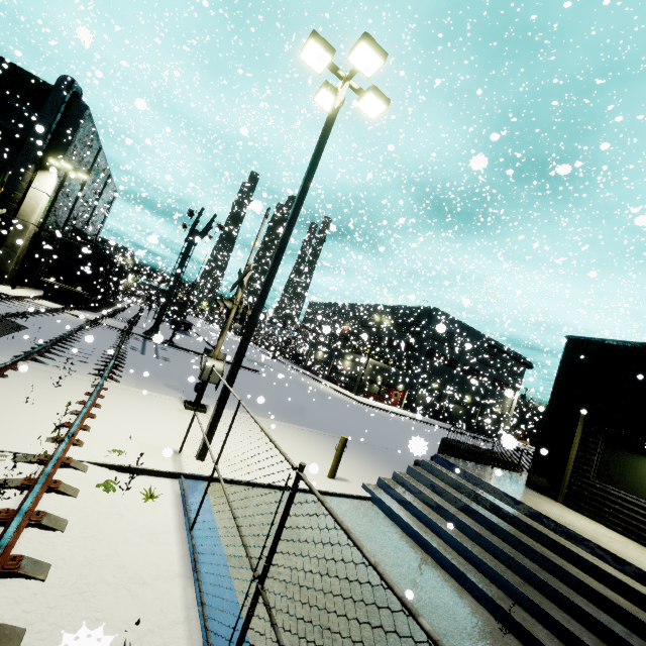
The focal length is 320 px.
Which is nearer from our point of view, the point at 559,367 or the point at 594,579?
the point at 594,579

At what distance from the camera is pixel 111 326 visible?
906 inches

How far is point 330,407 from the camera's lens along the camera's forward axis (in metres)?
24.1

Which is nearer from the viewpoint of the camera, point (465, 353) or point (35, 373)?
point (35, 373)

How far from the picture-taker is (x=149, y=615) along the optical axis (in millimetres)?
3422

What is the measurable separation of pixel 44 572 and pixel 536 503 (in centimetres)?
1003

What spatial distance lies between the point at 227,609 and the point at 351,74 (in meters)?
10.4

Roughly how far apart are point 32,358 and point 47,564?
8.74 meters

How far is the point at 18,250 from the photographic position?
928 inches

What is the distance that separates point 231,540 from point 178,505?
3.81 feet

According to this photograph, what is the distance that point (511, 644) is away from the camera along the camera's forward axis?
16.4ft

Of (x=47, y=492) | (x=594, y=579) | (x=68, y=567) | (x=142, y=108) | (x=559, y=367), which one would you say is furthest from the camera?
(x=559, y=367)

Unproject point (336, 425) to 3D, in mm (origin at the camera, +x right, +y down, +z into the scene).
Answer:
(761, 5719, 18031)

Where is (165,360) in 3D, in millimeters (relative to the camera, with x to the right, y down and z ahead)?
(-9139, 2190, 18688)

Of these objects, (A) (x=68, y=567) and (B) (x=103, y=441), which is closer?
(A) (x=68, y=567)

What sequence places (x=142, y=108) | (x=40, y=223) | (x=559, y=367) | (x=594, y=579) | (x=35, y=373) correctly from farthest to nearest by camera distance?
(x=40, y=223) > (x=559, y=367) > (x=35, y=373) > (x=594, y=579) > (x=142, y=108)

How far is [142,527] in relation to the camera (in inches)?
184

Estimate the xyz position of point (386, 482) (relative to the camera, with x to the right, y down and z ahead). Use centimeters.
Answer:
(177, 448, 905)

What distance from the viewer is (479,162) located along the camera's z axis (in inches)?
112

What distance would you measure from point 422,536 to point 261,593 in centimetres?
556

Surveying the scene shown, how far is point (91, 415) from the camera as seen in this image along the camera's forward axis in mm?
7281

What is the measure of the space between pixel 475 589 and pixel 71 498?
272 inches

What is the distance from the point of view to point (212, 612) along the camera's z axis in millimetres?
3709
